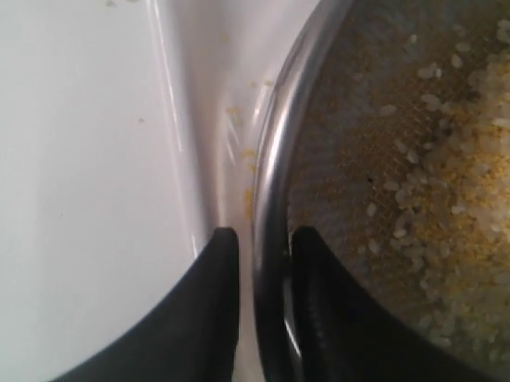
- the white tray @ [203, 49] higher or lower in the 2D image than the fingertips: higher
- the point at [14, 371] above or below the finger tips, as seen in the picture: below
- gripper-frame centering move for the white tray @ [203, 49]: left 1.7 cm / up 5.0 cm
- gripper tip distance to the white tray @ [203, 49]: 6.1 cm
